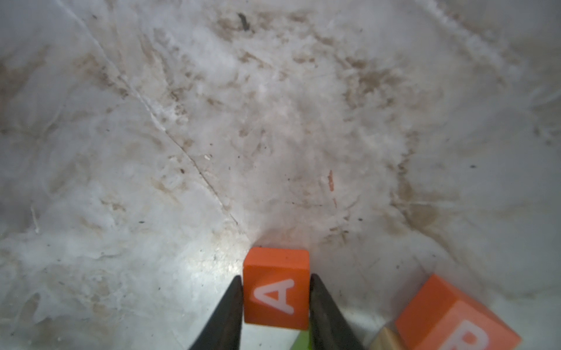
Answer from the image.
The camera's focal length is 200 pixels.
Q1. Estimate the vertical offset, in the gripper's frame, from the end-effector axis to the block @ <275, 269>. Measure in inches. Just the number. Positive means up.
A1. 0.6

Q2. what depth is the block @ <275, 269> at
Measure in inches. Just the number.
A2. 3.3

